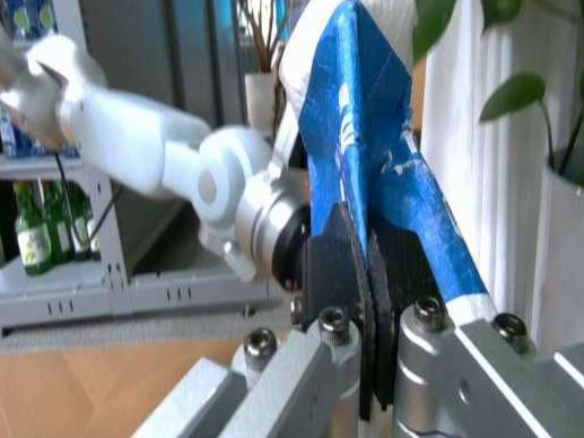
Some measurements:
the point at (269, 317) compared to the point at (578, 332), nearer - the point at (578, 332)
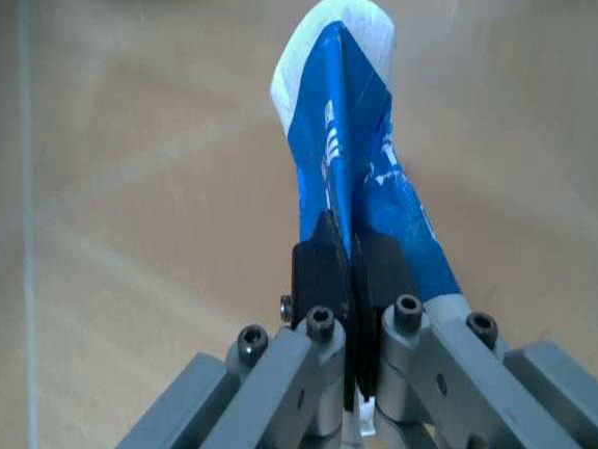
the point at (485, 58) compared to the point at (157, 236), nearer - the point at (157, 236)
